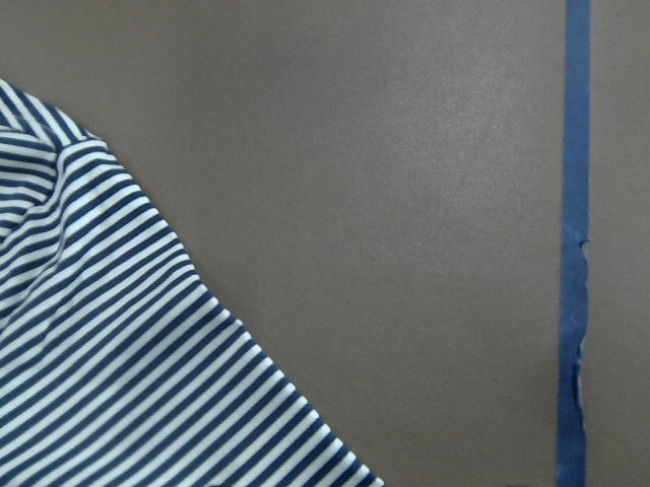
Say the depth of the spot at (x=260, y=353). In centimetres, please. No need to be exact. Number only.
17
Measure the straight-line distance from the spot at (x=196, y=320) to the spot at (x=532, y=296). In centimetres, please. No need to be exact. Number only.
12
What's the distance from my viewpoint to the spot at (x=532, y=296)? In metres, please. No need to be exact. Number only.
0.17
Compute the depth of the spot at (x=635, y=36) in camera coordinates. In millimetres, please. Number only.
198
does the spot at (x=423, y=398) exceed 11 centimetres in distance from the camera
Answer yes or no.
Yes
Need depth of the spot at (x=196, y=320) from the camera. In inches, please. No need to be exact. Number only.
7
